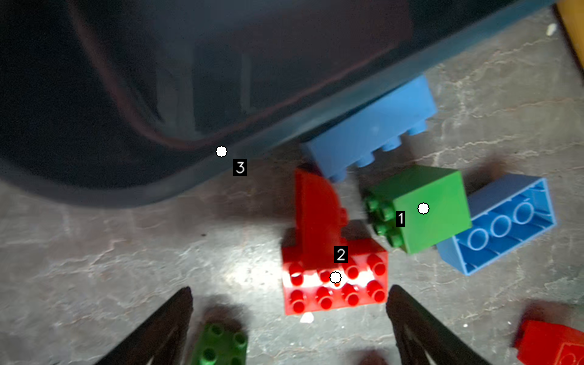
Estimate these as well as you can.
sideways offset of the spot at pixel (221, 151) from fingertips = 1.9 cm to the left
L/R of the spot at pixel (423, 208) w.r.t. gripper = right
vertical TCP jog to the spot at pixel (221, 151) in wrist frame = 6.8 cm up
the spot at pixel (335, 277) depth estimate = 12.2 cm
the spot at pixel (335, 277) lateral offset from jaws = 2.8 cm to the right
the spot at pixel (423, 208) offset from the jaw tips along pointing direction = 2.8 cm
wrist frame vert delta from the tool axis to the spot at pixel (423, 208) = 2.7 cm up
